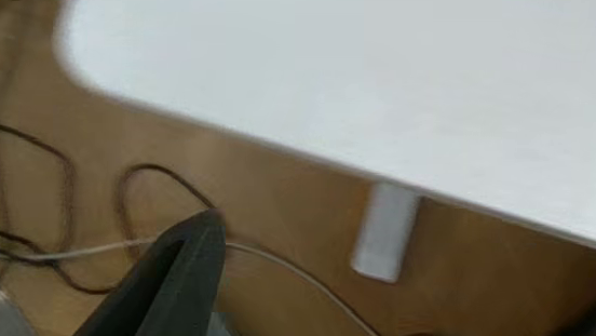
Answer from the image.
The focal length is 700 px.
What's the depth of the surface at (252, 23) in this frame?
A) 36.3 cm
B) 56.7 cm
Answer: A
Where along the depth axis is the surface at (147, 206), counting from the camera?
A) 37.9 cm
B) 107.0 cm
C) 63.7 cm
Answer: B
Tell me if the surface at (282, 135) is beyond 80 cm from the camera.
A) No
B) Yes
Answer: A
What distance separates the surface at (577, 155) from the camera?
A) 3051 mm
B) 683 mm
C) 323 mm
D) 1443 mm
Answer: C
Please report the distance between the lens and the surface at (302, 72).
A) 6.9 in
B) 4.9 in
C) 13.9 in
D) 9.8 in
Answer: C
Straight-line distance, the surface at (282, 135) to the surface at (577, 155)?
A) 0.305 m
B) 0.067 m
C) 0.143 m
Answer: C
